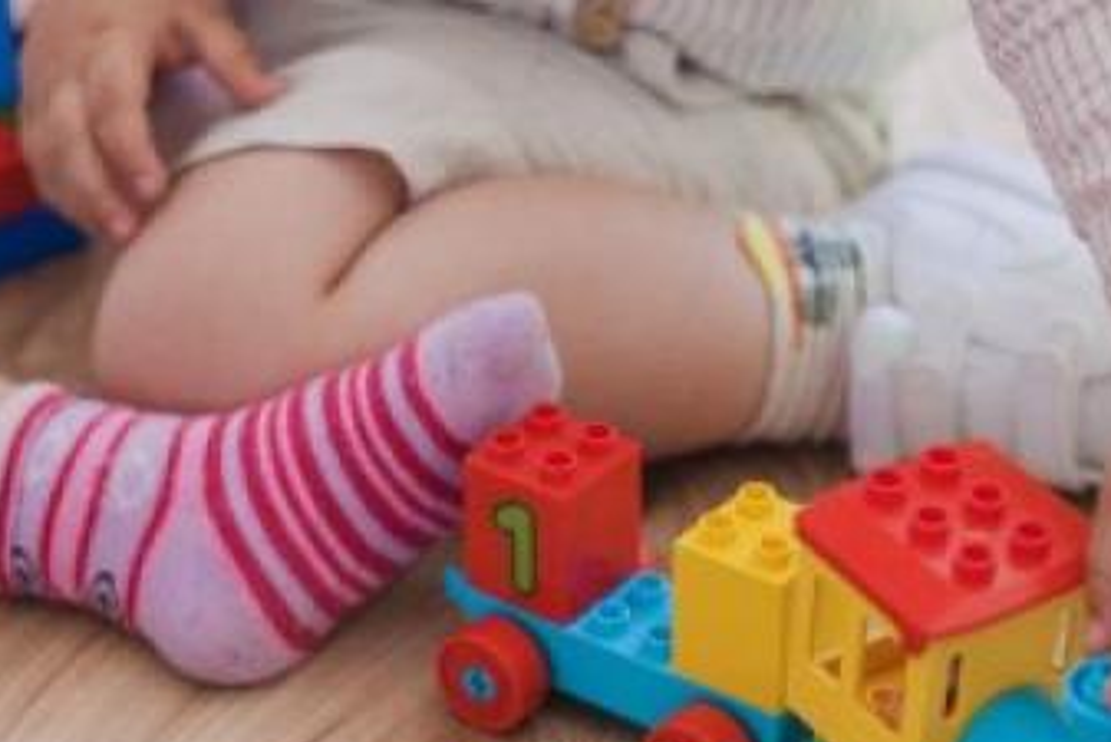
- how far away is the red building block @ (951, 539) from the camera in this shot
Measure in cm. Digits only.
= 76.5
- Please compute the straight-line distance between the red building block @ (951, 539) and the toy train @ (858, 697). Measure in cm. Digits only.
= 4.4
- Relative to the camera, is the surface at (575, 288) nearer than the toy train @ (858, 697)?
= No
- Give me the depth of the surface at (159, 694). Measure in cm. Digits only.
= 88.5
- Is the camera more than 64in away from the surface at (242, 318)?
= No
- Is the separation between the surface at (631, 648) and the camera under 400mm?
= No
